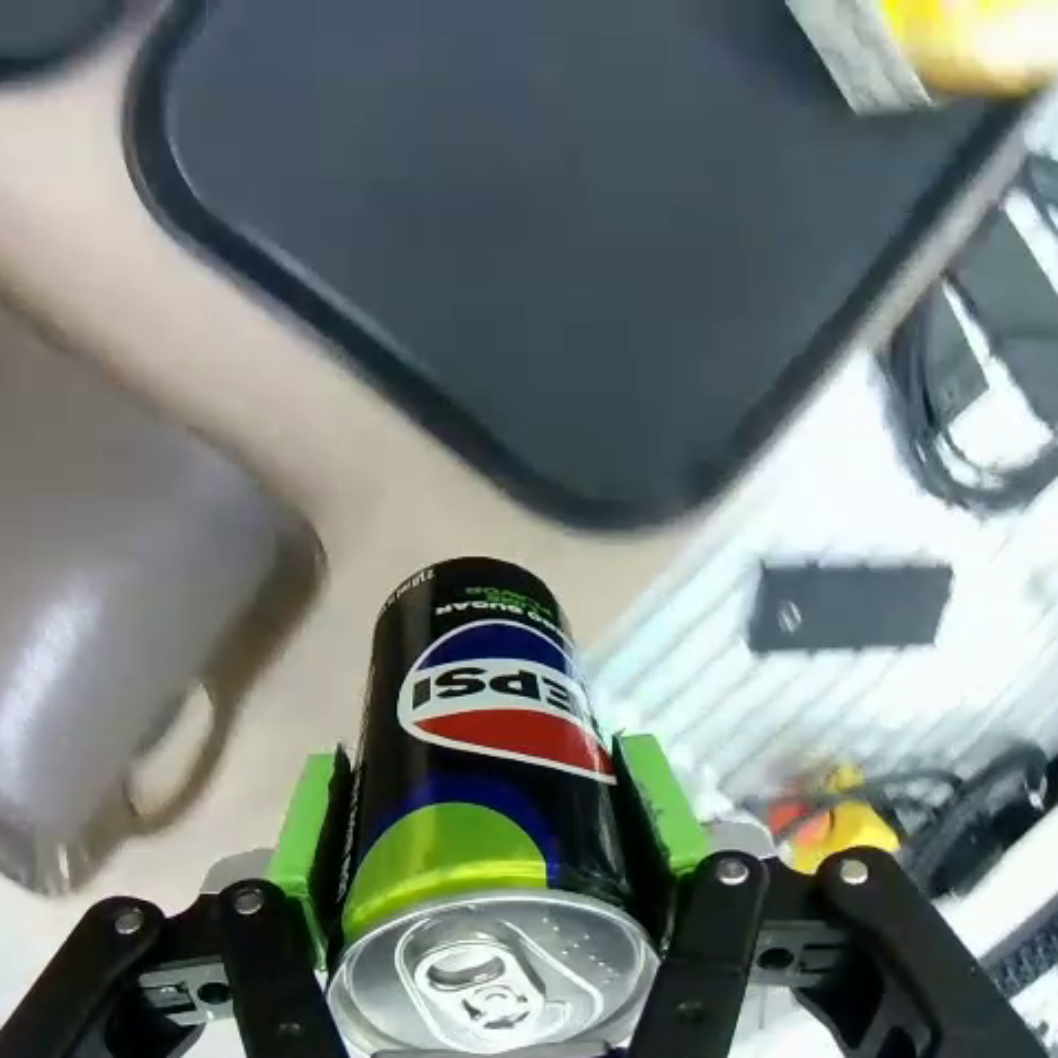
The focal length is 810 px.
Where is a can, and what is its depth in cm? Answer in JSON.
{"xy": [489, 932], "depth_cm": 10.3}
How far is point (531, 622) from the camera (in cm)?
16.8
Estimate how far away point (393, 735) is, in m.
0.140
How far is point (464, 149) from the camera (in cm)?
25.5
